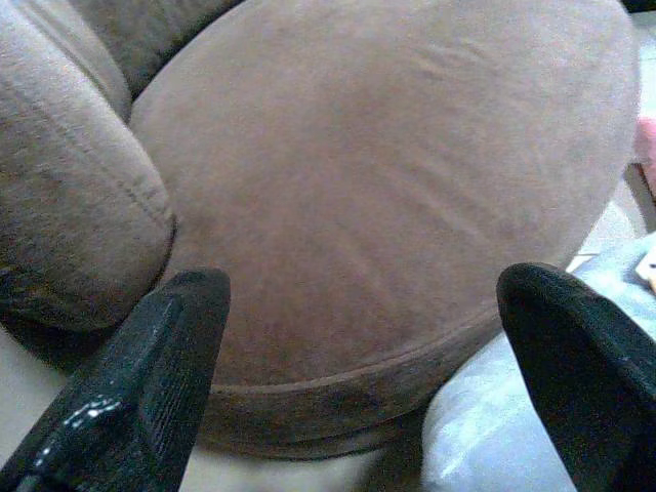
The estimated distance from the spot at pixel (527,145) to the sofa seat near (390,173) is 104 millimetres.
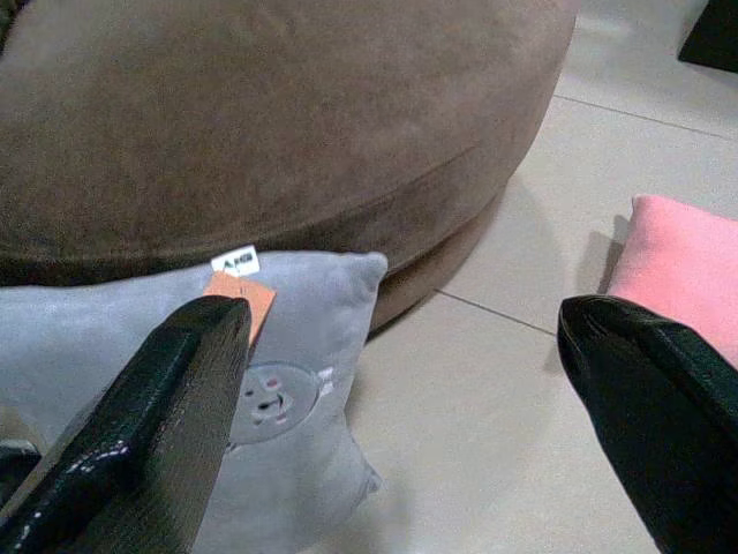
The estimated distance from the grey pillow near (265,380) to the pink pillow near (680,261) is 558 millimetres.
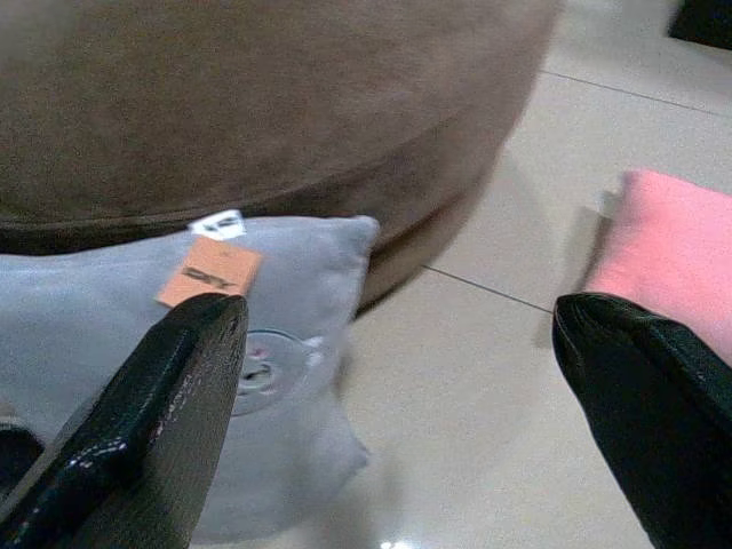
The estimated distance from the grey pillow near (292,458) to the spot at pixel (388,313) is 292 millimetres.
